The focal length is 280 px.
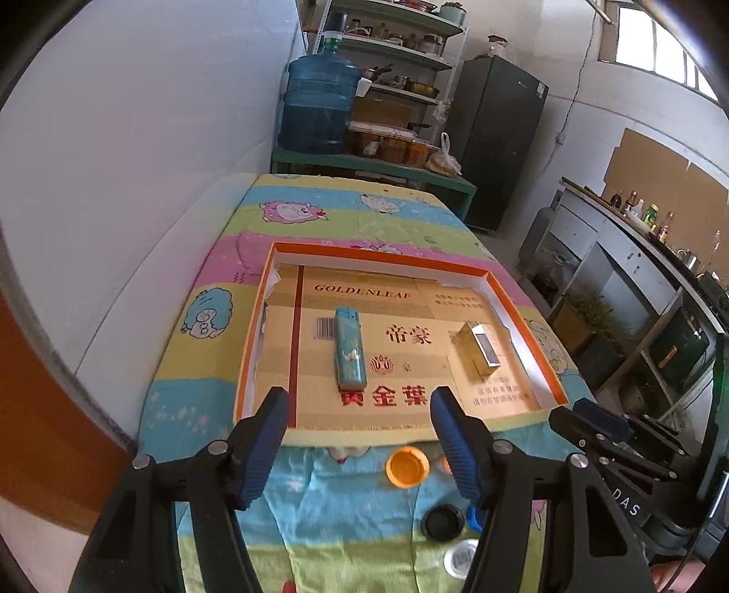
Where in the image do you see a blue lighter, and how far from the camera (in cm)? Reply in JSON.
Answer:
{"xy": [350, 351], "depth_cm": 23.7}

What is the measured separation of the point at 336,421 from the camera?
0.204 meters

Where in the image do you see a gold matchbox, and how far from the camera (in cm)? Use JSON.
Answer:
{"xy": [479, 349], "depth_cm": 27.0}

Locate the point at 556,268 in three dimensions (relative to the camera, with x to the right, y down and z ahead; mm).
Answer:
(1133, -287, 1313)

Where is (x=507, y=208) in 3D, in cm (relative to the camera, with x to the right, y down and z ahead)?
(131.0, -98.1, 211.7)

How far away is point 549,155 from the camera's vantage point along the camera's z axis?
5.170 feet

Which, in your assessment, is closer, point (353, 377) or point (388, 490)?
point (388, 490)

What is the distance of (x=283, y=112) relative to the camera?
0.776 m

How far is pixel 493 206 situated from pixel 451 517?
2378 millimetres

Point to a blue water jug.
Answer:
(319, 105)

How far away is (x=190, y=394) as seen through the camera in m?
0.188

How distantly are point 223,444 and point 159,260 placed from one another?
0.708 ft

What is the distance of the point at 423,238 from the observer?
0.485 metres

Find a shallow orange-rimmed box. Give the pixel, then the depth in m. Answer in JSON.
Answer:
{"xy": [377, 335], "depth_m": 0.273}

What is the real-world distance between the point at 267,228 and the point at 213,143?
16.4 cm

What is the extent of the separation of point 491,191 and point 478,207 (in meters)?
0.181

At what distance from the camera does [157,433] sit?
0.157 meters

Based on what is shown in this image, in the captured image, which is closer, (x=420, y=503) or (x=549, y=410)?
(x=420, y=503)

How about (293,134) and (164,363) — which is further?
(293,134)

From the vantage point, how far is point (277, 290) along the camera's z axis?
0.961 ft

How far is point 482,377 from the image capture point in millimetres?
265
